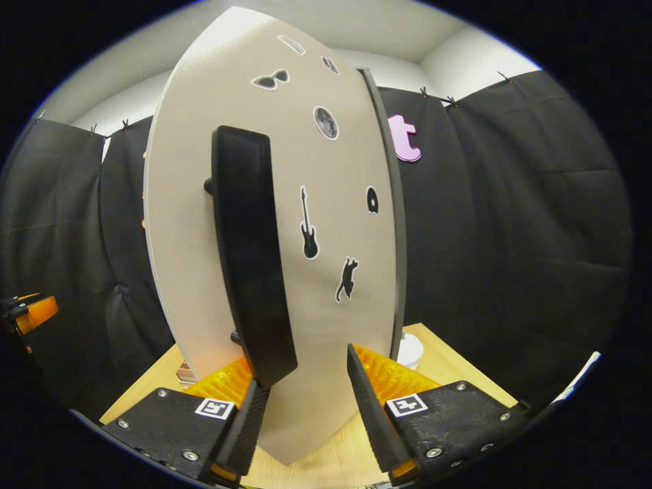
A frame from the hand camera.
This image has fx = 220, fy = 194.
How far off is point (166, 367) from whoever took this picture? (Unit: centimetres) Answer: ~51.9 centimetres
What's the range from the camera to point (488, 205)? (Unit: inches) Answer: ~33.6 inches
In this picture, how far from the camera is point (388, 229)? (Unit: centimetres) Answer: ~34.9 centimetres
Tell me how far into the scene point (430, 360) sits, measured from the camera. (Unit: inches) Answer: ~24.2 inches
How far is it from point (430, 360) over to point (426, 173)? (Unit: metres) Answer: ~0.927 metres
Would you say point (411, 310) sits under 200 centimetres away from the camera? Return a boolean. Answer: True
